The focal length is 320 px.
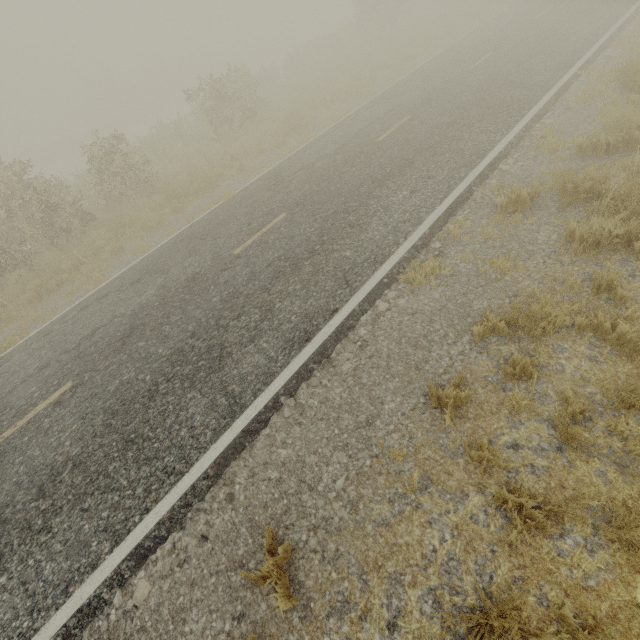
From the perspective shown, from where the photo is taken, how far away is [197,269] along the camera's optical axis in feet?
24.9

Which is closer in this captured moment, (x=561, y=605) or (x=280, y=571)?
(x=561, y=605)

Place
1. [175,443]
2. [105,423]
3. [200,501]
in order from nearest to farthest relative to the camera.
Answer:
[200,501] → [175,443] → [105,423]

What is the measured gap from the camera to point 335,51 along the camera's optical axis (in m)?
26.8

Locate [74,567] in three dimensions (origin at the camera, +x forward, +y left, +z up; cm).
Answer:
(367, 281, -284)

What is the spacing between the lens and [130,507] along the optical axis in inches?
156

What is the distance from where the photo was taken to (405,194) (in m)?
7.11

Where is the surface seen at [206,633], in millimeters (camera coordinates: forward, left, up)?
(3029, 1074, -2968)

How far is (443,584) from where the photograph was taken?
2.76 meters

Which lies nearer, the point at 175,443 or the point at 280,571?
the point at 280,571

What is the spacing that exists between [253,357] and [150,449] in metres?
1.88

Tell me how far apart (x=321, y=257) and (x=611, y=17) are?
1473cm

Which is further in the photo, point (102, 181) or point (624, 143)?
point (102, 181)

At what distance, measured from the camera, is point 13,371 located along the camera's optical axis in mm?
7043

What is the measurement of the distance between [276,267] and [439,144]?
18.3ft

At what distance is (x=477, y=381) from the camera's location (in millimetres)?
3902

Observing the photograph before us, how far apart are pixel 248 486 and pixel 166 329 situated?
12.1ft

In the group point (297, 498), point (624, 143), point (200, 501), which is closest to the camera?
point (297, 498)

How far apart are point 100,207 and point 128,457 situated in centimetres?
1408

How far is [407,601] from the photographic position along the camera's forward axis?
2.76 metres

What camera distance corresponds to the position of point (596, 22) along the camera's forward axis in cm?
1133

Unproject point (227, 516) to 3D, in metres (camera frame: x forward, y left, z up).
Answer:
(3.71, 1.07, -2.28)
